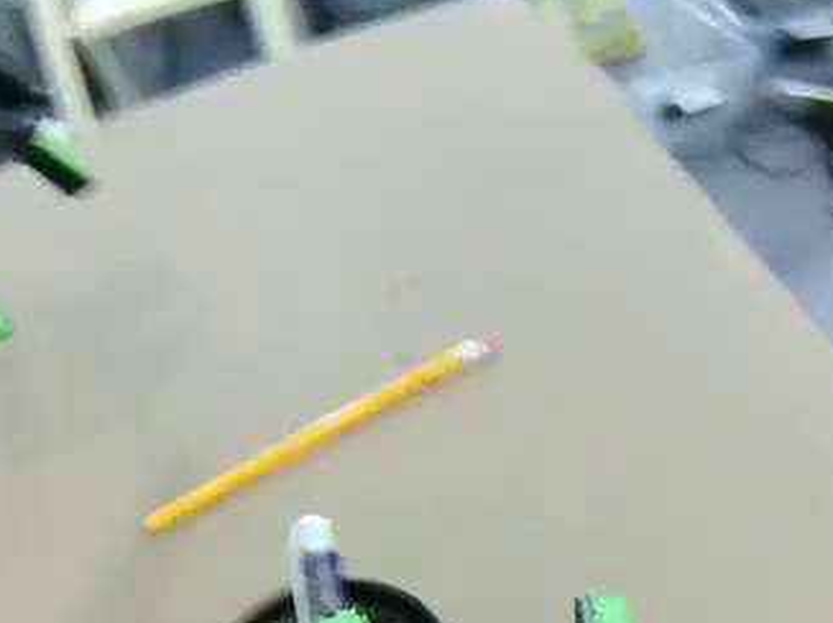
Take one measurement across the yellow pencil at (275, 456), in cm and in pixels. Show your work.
Actual size ~ 18.5 cm
Edges: (146, 526), (486, 343)
Apparent size = sqrt((486 - 146)**2 + (526 - 343)**2) = 386 px
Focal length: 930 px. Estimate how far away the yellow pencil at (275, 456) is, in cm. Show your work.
Depth = focal length * actual size / apparent size = 930 * 18.5 / 386 = 44.6 cm
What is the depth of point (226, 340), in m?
0.488
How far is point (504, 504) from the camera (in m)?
0.400
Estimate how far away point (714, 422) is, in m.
0.409
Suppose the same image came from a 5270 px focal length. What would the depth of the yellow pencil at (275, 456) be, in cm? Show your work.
Depth = focal length * actual size / apparent size = 5270 * 18.5 / 386 = 252.6 cm
